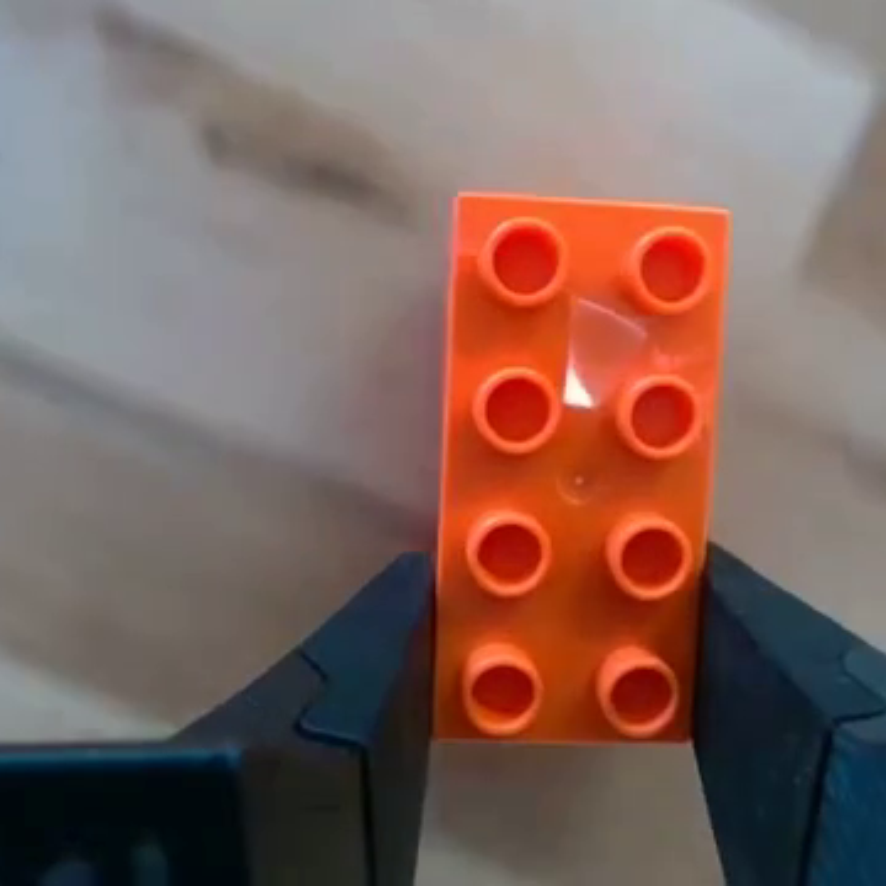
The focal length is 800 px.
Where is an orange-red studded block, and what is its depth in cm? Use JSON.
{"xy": [586, 291], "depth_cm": 8.7}
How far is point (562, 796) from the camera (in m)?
0.119
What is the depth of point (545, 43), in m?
0.116
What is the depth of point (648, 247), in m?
0.086
